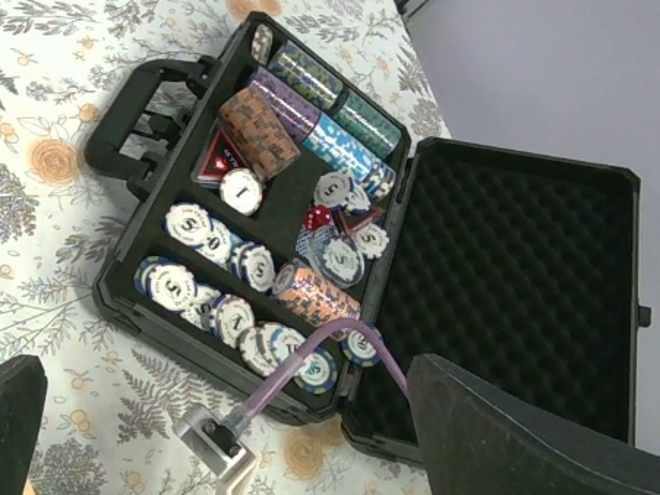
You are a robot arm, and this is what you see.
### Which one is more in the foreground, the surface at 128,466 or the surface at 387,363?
surface at 128,466

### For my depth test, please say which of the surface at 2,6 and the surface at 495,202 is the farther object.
surface at 495,202

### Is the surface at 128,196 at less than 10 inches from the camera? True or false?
false

